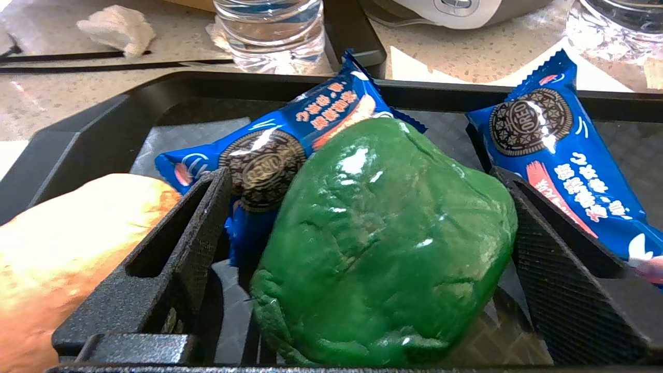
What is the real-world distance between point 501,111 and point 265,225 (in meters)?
0.12

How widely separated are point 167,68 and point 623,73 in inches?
12.61

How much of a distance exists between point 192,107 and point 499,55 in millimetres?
217

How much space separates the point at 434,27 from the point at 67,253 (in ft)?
0.87

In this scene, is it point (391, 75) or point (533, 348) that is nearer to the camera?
point (533, 348)

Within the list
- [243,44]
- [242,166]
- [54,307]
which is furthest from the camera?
[243,44]

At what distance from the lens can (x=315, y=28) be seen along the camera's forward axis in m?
0.21

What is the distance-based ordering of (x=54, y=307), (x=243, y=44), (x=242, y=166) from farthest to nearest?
(x=243, y=44)
(x=242, y=166)
(x=54, y=307)

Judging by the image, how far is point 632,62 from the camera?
0.22m

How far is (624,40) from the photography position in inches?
8.61

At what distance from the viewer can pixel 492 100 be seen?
19.8 cm

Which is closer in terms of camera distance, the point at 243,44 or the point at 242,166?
the point at 242,166

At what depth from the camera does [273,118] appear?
15.0cm

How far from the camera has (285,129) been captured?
145mm

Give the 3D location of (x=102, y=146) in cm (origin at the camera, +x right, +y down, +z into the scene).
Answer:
(-12.8, -2.3, 18.4)

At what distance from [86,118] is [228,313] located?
13.8cm

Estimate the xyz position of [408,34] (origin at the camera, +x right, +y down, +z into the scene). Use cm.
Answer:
(5.8, -11.7, 25.3)

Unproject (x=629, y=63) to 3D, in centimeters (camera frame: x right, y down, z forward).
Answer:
(20.1, -8.4, 22.3)

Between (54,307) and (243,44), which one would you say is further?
(243,44)

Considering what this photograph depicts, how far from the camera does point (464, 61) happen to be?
237 millimetres

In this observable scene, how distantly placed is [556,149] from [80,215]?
18.3 centimetres

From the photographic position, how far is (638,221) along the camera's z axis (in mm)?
119

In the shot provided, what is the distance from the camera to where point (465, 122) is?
0.20 metres
